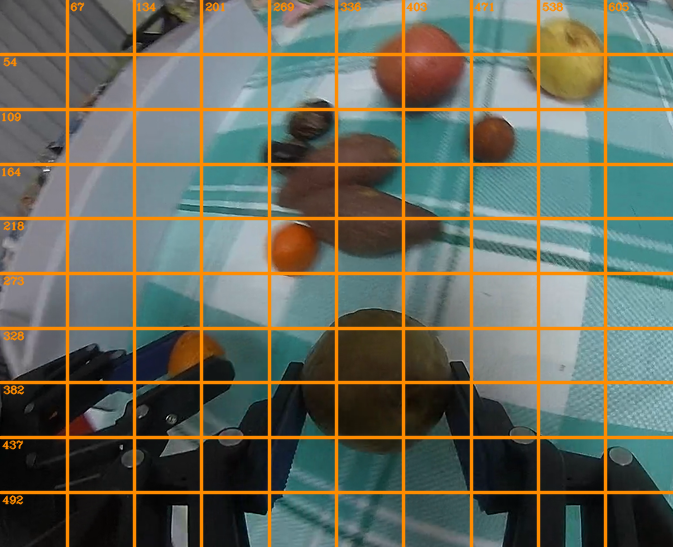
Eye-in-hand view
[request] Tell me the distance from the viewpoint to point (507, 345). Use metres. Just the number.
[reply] 0.151
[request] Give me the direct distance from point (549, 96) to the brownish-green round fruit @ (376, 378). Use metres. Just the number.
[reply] 0.241
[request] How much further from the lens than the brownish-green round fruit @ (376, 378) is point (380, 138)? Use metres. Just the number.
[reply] 0.110
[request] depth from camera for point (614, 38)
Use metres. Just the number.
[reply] 0.189
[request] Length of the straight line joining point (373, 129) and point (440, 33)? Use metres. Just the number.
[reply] 0.091
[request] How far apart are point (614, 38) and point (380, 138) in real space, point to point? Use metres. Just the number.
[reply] 0.276
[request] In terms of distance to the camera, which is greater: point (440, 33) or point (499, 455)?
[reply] point (440, 33)
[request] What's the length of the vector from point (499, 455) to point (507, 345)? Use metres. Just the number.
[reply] 0.096
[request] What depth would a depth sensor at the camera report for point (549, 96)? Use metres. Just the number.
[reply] 0.195
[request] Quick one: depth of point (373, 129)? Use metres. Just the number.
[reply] 0.247
